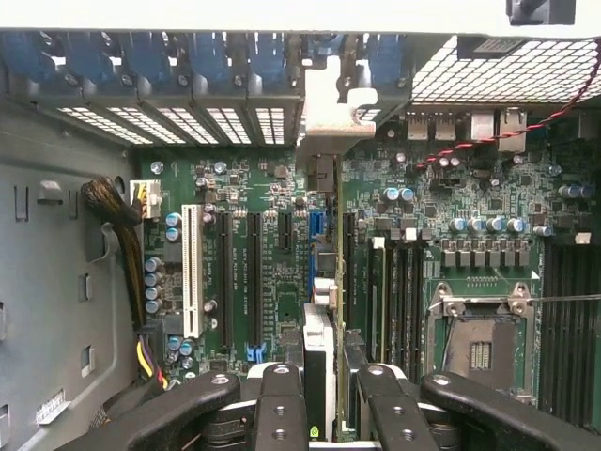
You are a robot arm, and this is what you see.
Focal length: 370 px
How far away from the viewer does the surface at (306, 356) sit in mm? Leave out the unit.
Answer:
128
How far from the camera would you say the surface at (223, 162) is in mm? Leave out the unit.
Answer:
244
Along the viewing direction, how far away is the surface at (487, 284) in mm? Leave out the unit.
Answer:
255
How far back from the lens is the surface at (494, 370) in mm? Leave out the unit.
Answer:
256
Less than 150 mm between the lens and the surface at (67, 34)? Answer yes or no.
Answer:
yes
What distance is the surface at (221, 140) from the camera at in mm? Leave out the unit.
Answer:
222
